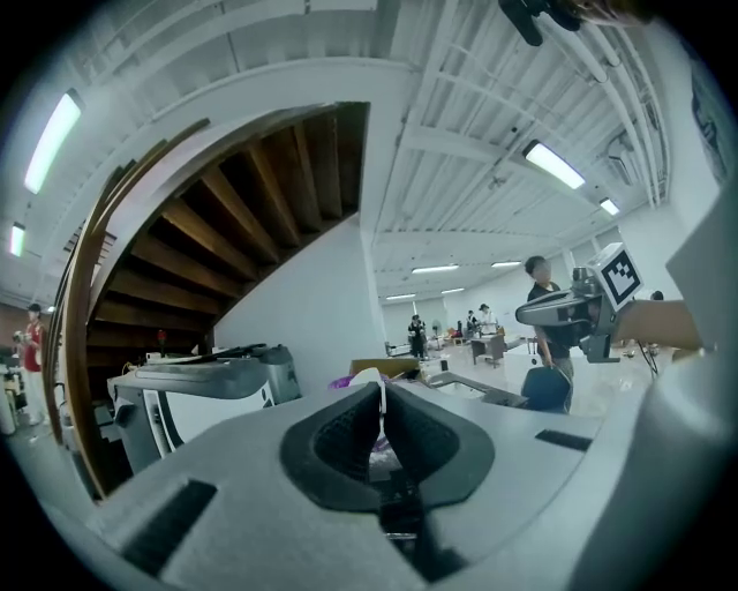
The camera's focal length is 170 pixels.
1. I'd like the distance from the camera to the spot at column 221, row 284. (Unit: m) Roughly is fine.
1.2 metres.
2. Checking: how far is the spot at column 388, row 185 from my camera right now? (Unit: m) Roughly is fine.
1.4 metres.
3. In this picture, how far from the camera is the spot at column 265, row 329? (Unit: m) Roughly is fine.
1.6 metres.
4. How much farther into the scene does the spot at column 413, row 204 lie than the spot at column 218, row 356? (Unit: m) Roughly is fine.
1.6 metres.
